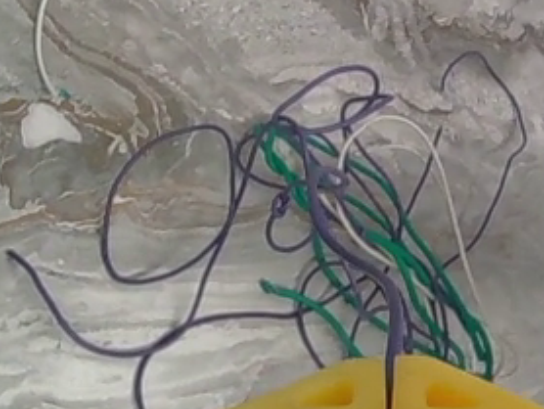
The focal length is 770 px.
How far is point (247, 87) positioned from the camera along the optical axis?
35.3 cm

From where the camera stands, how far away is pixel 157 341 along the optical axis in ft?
0.955

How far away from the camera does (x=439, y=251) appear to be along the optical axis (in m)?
0.381

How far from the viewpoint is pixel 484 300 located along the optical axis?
386mm

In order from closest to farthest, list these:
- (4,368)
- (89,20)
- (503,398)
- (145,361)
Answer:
(503,398)
(4,368)
(145,361)
(89,20)

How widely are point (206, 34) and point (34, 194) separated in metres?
0.112

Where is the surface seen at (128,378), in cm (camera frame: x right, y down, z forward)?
(-4.8, 5.9, 28.1)

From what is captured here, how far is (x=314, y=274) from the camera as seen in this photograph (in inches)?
13.27

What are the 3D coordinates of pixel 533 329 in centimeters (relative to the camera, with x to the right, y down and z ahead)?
(13.7, 6.6, 39.8)

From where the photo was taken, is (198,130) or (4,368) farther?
(198,130)

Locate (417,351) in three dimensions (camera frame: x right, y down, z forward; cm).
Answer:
(6.6, 6.6, 34.9)

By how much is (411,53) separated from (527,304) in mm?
151

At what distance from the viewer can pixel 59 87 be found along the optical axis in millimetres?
304

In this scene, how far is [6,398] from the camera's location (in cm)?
26.0

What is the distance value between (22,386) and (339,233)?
0.147 metres

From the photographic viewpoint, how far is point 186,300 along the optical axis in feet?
0.992

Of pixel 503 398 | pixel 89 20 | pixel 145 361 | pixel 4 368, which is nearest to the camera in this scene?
pixel 503 398

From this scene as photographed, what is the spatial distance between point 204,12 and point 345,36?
0.271 ft

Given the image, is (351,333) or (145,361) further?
(351,333)

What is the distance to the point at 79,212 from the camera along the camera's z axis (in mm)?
292

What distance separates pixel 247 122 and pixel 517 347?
17.9 centimetres

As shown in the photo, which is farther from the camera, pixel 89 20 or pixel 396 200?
pixel 396 200

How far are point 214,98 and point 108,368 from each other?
122 mm
